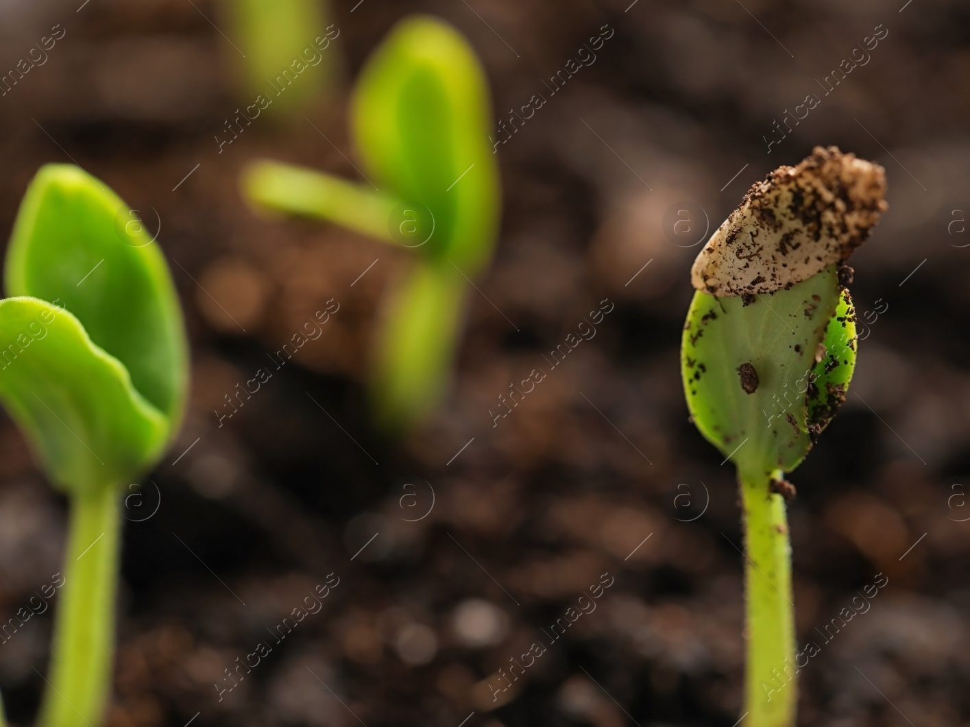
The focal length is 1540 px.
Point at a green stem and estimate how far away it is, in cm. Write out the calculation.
Position in the image: (418, 341)
Edges: (396, 427), (438, 264)
Apparent span = √((438 − 396)² + (427 − 264)²) = 168 px
Actual span ≈ 1.4 cm
Distance from the camera = focal length × actual span ÷ apparent span = 1540 × 1.4 ÷ 168 = 12.8 cm
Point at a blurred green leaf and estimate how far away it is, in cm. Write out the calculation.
Position in the image: (431, 134)
Edges: (400, 22), (473, 272)
Apparent span = √((473 − 400)² + (272 − 22)²) = 260 px
Actual span ≈ 2.1 cm
Distance from the camera = focal length × actual span ÷ apparent span = 1540 × 2.1 ÷ 260 = 12.4 cm
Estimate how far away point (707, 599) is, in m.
0.120
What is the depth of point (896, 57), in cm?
17.6
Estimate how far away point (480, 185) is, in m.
0.128
